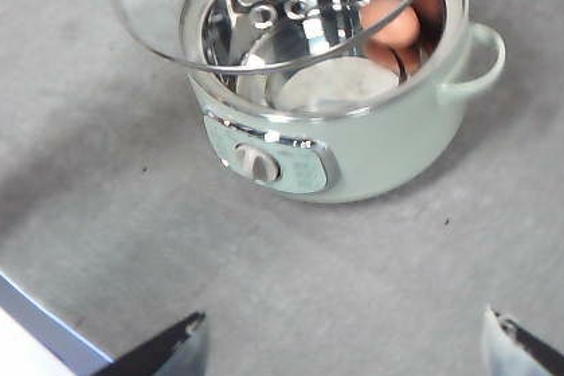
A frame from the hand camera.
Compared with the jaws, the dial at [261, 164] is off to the left.
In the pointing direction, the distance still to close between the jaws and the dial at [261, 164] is 335 millimetres.
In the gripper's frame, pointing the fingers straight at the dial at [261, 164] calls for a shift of 74 millimetres to the left and 64 millimetres down.
